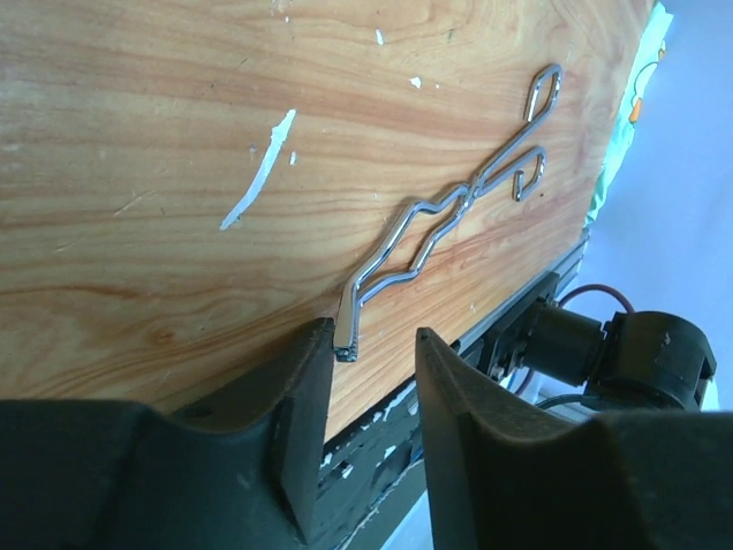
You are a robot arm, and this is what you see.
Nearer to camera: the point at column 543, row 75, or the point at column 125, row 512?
the point at column 125, row 512
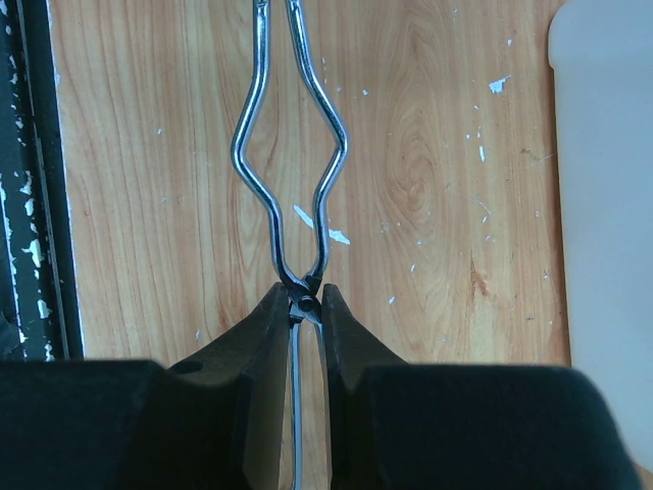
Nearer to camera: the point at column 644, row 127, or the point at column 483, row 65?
the point at column 644, row 127
